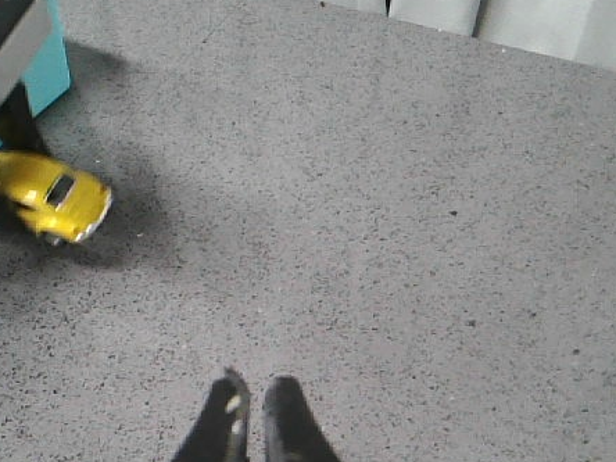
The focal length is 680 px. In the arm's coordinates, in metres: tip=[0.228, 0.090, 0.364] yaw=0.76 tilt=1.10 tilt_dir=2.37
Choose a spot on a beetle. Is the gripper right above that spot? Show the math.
Beetle: pixel (53, 197)
Where the gripper would land: below the image
Gap right in the image ≈ -0.131 m
Gap up in the image ≈ 0.246 m
Image right, in the arm's axes = (cos(yaw), sin(yaw)) = (cos(0.76), sin(0.76)) = (0.725, 0.689)
Image up, in the arm's axes = (-sin(yaw), cos(yaw)) = (-0.689, 0.725)
Move = gap right × image right + gap up × image up = -0.131 × (0.725, 0.689) + 0.246 × (-0.689, 0.725) = (-0.264, 0.088) m
Goal = tip + move = (0.228, 0.090) + (-0.264, 0.088) = (-0.036, 0.178) m
Length of the move = √((-0.264)² + 0.088²) = 0.278 m
Lined up (within 0.02 m)? 0.278 ≥ 0.02, so no
